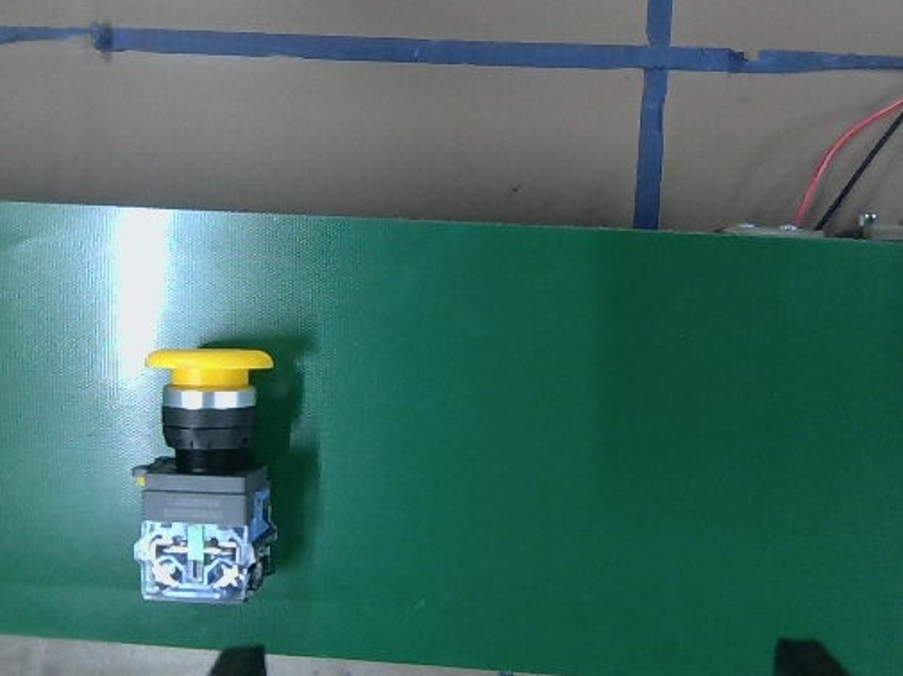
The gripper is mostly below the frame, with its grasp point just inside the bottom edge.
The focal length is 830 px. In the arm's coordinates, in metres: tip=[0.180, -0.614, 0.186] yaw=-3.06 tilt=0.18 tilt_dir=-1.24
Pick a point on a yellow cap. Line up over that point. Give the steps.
Yellow cap: pixel (197, 367)
Spot straight below the gripper: (507, 555)
Gap right in the picture ≈ -0.097 m
Gap up in the picture ≈ 0.065 m
Picture right, in the arm's axes = (cos(yaw), sin(yaw)) = (cos(-3.06), sin(-3.06)) = (-0.997, -0.082)
Picture up, in the arm's axes = (-sin(yaw), cos(yaw)) = (0.082, -0.997)
Move = gap right × picture right + gap up × picture up = -0.097 × (-0.997, -0.082) + 0.065 × (0.082, -0.997) = (0.102, -0.057) m
New position = tip + move = (0.180, -0.614) + (0.102, -0.057) = (0.282, -0.671) m
Length of the move = √(0.102² + (-0.057)²) = 0.117 m
Already lined up (within 0.02 m)? 0.117 ≥ 0.02, so no
